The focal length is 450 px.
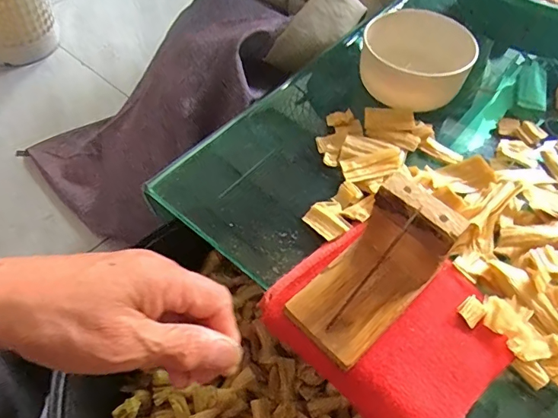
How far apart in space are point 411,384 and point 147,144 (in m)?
0.583

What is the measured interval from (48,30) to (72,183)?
21.59 inches

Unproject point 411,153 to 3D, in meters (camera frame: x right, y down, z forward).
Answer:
(0.129, -0.054, 0.434)

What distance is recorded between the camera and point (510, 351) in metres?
0.312

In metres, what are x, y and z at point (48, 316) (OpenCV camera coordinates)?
(-0.107, 0.050, 0.208)

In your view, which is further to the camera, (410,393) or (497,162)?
(497,162)

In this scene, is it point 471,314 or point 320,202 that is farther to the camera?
point 320,202

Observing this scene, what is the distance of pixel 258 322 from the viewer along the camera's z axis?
1.505 ft

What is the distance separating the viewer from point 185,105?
0.635 metres

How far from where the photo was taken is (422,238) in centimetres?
29.9

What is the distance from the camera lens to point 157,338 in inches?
9.11

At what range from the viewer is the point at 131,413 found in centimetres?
42.3

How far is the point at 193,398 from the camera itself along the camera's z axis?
425mm

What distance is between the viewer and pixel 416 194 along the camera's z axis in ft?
0.979

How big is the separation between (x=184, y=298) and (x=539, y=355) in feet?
0.774

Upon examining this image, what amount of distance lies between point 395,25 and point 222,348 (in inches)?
15.15

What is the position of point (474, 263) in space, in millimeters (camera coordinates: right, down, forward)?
(155, 43, 355)

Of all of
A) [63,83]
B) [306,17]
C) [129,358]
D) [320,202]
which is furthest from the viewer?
[63,83]

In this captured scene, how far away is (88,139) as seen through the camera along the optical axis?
925mm

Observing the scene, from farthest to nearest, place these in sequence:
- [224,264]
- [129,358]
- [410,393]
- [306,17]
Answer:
1. [306,17]
2. [224,264]
3. [410,393]
4. [129,358]

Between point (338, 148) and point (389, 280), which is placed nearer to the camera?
point (389, 280)

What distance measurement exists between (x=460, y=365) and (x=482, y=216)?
0.122 m

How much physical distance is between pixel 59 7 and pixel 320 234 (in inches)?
66.98
